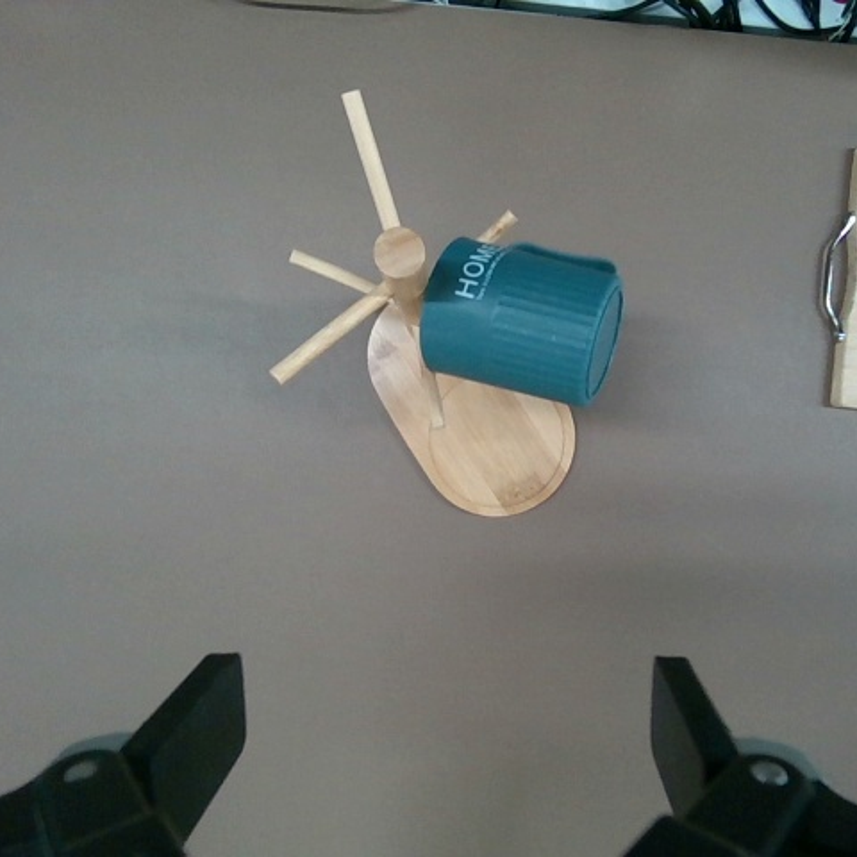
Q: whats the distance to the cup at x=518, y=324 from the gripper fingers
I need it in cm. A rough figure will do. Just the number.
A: 24
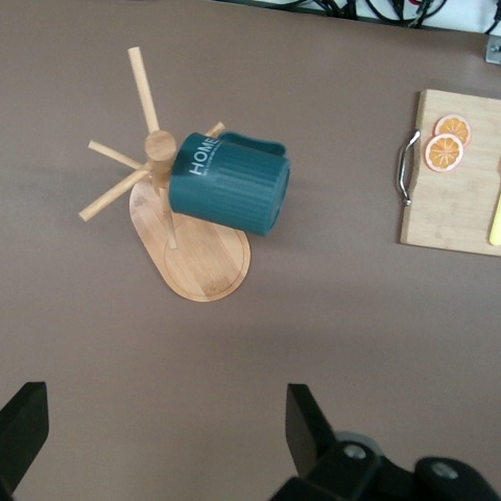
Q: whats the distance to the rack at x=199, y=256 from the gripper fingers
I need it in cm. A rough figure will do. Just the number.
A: 44
